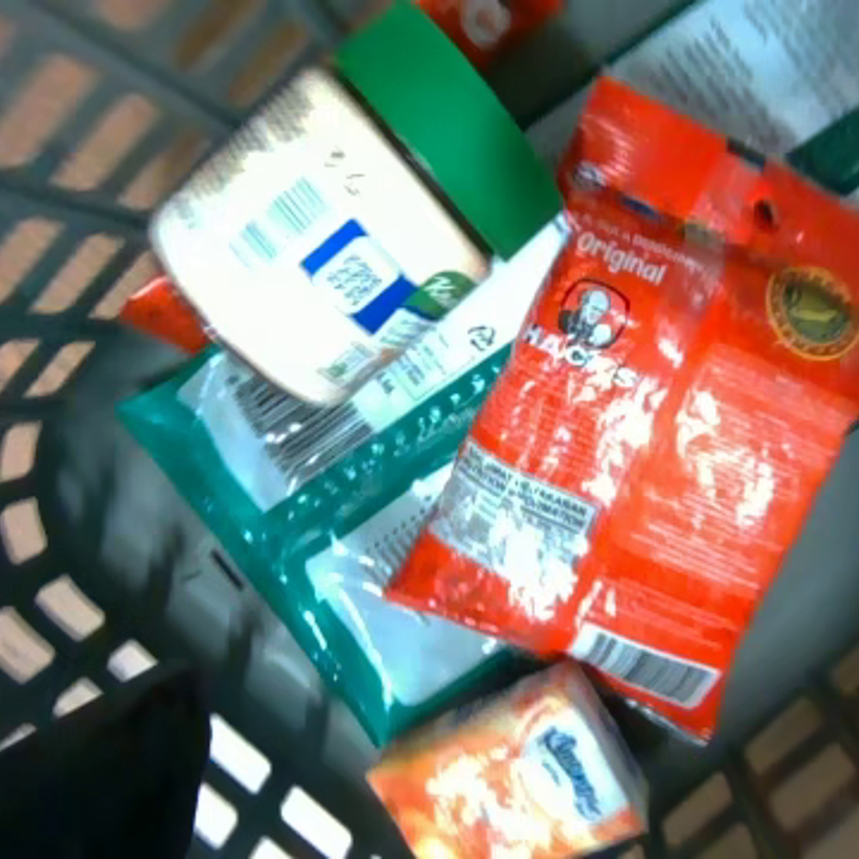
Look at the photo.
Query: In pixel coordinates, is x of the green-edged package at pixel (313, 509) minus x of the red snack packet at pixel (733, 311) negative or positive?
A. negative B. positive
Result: A
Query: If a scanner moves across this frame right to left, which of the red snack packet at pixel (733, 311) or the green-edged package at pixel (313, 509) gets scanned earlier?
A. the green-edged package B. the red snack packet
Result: B
